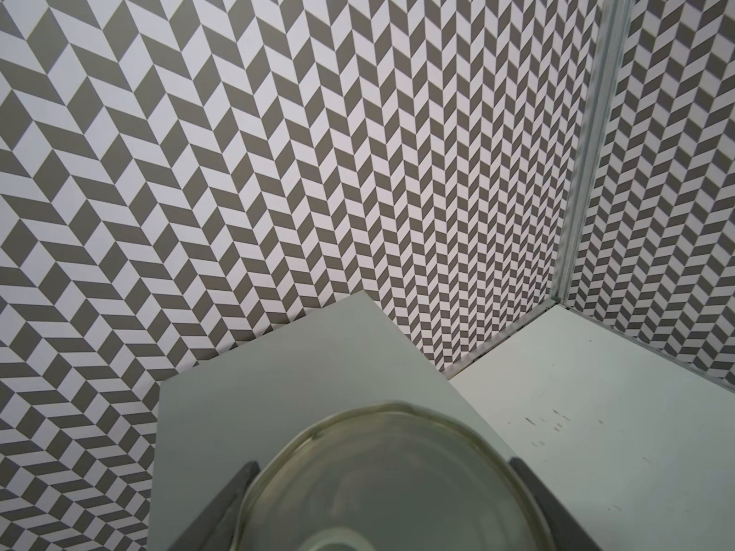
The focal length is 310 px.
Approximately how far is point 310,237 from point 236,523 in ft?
1.212

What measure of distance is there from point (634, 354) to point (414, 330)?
1.530ft

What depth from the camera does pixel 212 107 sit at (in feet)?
1.044

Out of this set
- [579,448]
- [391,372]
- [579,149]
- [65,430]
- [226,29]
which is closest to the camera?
[391,372]

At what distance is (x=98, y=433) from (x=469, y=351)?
67.3cm

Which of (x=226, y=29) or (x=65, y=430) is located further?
(x=65, y=430)

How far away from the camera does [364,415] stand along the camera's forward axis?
9.8cm

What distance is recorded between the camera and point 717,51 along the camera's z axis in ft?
1.545

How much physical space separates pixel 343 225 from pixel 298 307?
0.429ft

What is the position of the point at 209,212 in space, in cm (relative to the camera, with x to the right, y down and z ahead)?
(-17.2, -6.2, 34.9)

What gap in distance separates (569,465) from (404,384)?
0.440 m

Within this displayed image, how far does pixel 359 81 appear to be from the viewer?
15.01 inches

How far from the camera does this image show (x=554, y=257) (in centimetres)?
75.6

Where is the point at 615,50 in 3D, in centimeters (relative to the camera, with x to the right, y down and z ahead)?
(42.4, -36.2, 54.8)

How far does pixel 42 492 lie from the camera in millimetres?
358

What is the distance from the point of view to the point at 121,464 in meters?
0.395

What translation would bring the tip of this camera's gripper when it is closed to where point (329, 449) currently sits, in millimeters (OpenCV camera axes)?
(-13, -8, 2)

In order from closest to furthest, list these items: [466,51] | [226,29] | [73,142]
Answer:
[73,142]
[226,29]
[466,51]

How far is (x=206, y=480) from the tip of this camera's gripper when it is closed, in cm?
16.5

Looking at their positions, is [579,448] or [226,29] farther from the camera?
[579,448]

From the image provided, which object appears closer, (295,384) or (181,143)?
(295,384)

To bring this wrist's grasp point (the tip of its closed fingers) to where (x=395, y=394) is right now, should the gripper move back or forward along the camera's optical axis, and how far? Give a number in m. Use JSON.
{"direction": "forward", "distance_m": 0.131}

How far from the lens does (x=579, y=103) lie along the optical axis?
592 mm

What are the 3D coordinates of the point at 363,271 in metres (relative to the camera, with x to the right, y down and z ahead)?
(-0.004, -0.003, 0.488)

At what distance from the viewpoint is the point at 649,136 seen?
1.866ft

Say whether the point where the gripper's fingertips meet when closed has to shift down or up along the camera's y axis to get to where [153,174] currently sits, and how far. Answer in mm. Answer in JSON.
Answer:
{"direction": "up", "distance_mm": 149}

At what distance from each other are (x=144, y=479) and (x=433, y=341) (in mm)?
526
